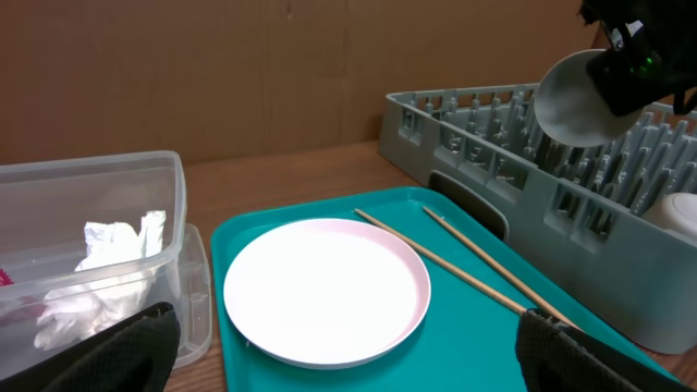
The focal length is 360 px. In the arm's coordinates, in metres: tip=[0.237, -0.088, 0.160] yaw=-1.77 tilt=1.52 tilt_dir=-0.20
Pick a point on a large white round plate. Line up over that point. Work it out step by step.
Large white round plate: pixel (328, 288)
Spot straight below the gripper: below the picture
Error right in the picture ≈ -0.010 m
Error up in the picture ≈ 0.188 m
Picture right, in the arm's axes = (cos(yaw), sin(yaw)) = (cos(-1.77), sin(-1.77)) = (-0.198, -0.980)
Picture up, in the arm's axes = (-sin(yaw), cos(yaw)) = (0.980, -0.198)
Move = error right * picture right + error up * picture up = -0.010 * (-0.198, -0.980) + 0.188 * (0.980, -0.198) = (0.186, -0.027) m
Target = tip + move = (0.237, -0.088) + (0.186, -0.027) = (0.423, -0.115) m
Length of the move = sqrt(0.186^2 + (-0.027)^2) = 0.188 m
Lined up already (within 0.02 m)? 0.188 >= 0.02, so no
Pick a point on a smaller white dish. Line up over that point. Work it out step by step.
Smaller white dish: pixel (671, 213)
Spot straight below the gripper: below the picture
Error right in the picture ≈ 0.270 m
Error up in the picture ≈ 0.180 m
Picture right, in the arm's axes = (cos(yaw), sin(yaw)) = (cos(-1.77), sin(-1.77)) = (-0.198, -0.980)
Picture up, in the arm's axes = (-sin(yaw), cos(yaw)) = (0.980, -0.198)
Move = error right * picture right + error up * picture up = 0.270 * (-0.198, -0.980) + 0.180 * (0.980, -0.198) = (0.123, -0.300) m
Target = tip + move = (0.237, -0.088) + (0.123, -0.300) = (0.360, -0.388) m
Length of the move = sqrt(0.123^2 + (-0.300)^2) = 0.324 m
Lined up already (within 0.02 m)? 0.324 >= 0.02, so no
